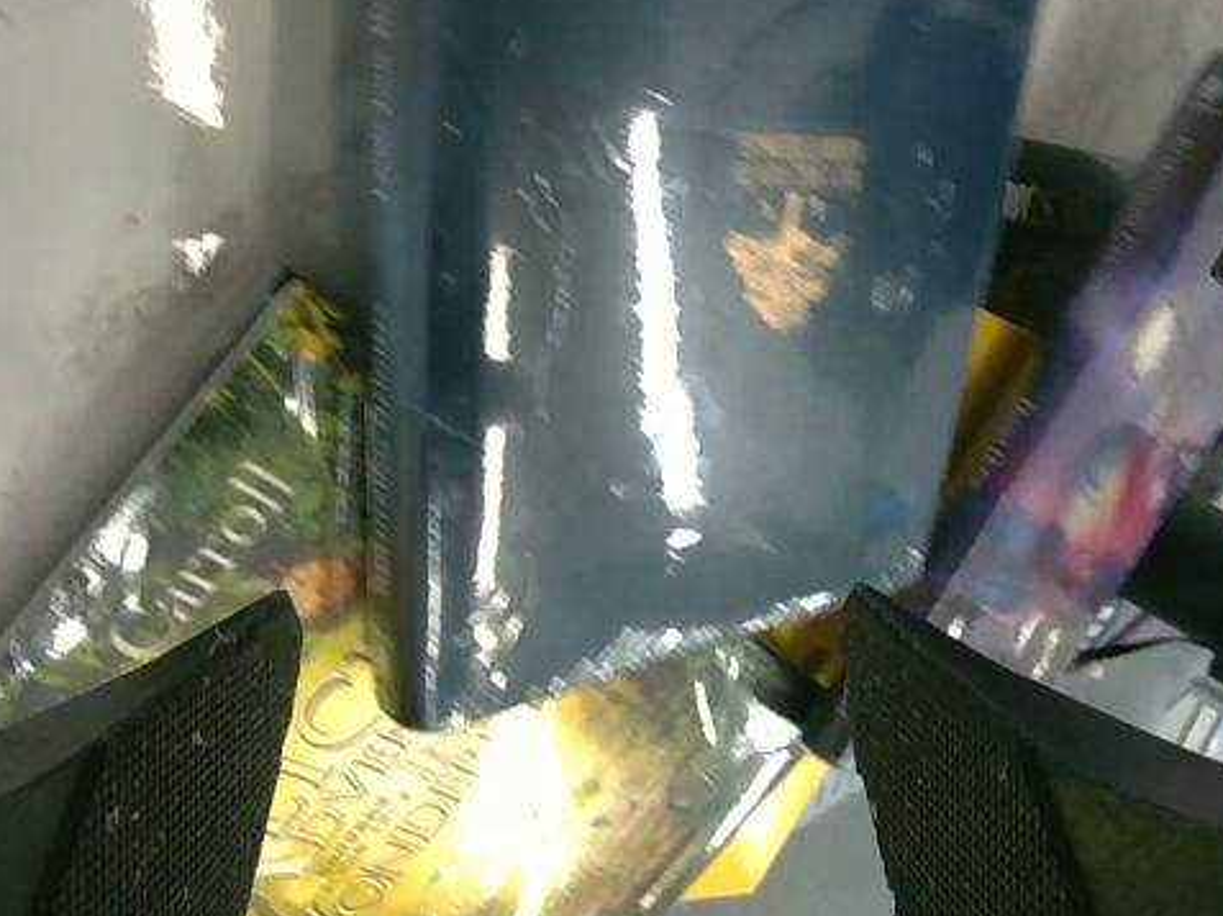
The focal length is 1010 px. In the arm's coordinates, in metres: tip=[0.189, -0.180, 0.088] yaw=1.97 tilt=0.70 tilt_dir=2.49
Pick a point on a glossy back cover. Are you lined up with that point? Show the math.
Glossy back cover: pixel (696, 103)
Going straight down, the gripper lands at: (442, 499)
Gap right in the image ≈ 0.058 m
Gap up in the image ≈ 0.058 m
Image right, in the arm's axes = (cos(yaw), sin(yaw)) = (cos(1.97), sin(1.97)) = (-0.389, 0.921)
Image up, in the arm's axes = (-sin(yaw), cos(yaw)) = (-0.921, -0.389)
Move = gap right · image right + gap up · image up = 0.058 · (-0.389, 0.921) + 0.058 · (-0.921, -0.389) = (-0.076, 0.031) m
Target = tip + move = (0.189, -0.180) + (-0.076, 0.031) = (0.113, -0.149) m
Length of the move = √((-0.076)² + 0.031²) = 0.082 m
Lined up (within 0.02 m)? 0.082 ≥ 0.02, so no
